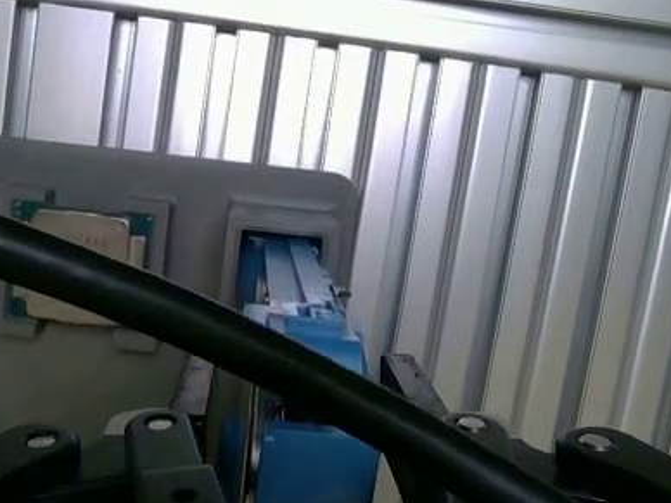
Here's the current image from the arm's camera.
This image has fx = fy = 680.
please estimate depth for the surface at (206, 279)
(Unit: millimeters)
Roughly 262 millimeters.

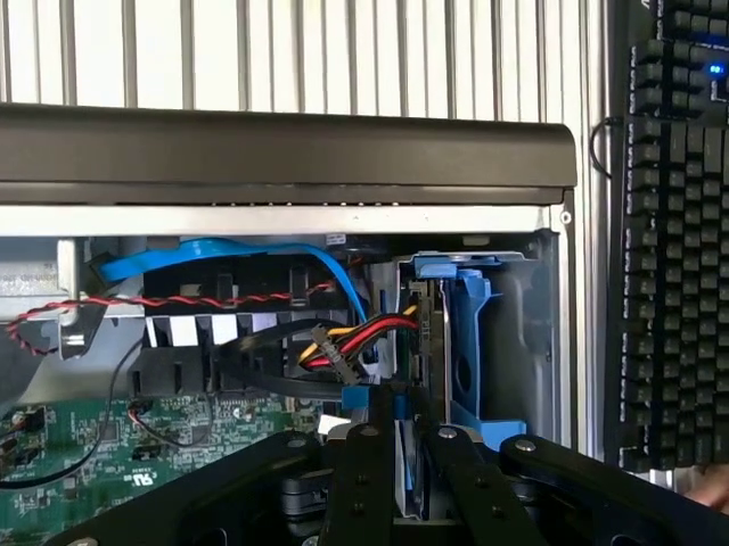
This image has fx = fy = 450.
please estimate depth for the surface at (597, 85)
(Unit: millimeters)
Roughly 384 millimeters.

